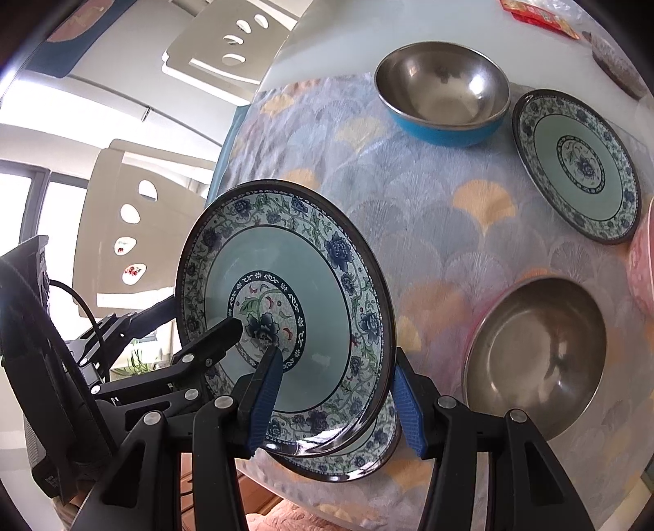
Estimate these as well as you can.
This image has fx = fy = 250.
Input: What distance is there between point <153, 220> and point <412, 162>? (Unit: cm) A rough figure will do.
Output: 46
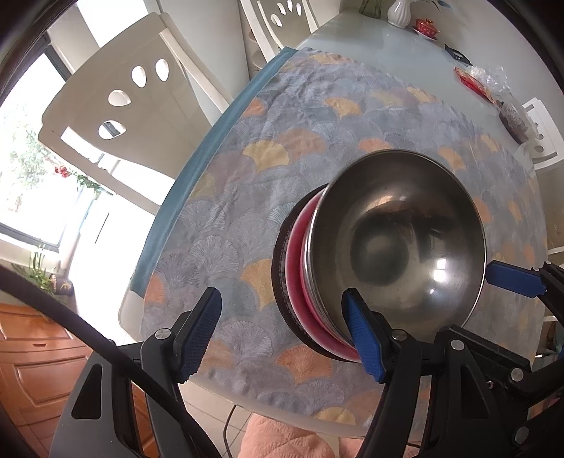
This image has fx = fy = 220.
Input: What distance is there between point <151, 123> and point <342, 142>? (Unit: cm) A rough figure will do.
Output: 35
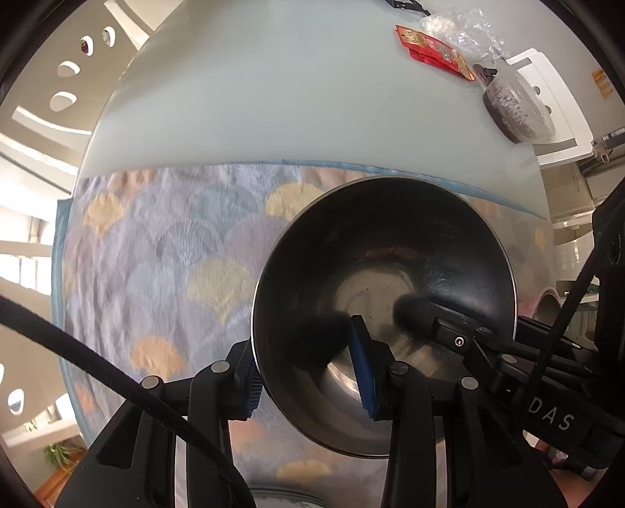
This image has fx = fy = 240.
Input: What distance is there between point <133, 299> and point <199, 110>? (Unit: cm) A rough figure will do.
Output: 18
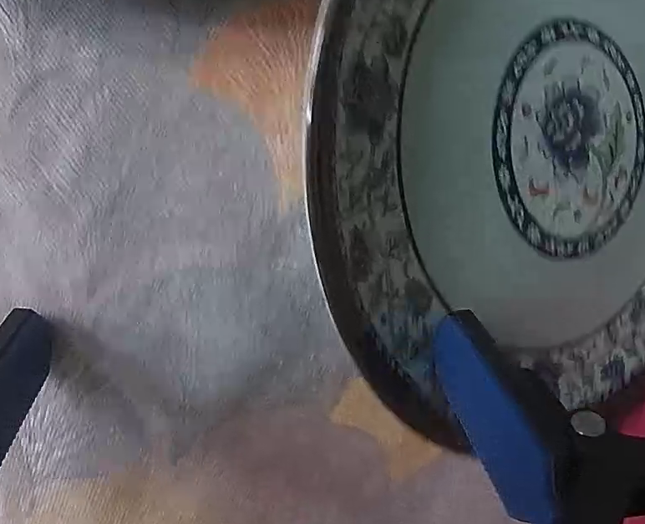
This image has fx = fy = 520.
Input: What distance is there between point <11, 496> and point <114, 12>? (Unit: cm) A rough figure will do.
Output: 14
